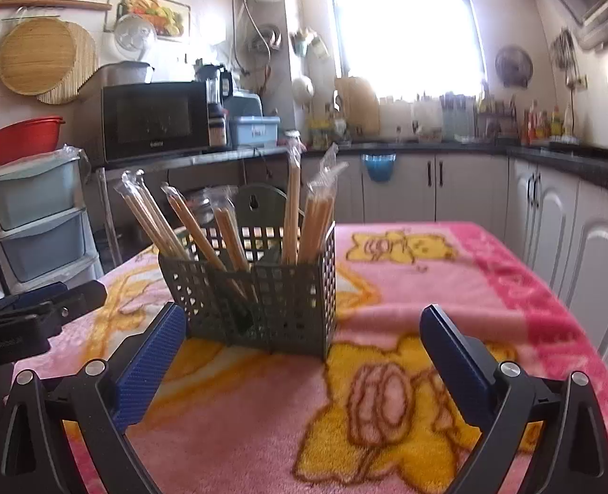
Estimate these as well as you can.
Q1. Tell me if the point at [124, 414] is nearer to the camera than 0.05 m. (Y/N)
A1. N

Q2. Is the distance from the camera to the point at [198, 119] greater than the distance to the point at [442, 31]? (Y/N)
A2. N

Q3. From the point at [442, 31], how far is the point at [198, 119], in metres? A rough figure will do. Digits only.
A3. 1.9

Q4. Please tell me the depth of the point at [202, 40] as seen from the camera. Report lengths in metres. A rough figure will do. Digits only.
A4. 1.4

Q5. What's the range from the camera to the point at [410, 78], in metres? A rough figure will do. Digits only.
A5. 1.8

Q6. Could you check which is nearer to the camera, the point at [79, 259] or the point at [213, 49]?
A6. point at [79, 259]

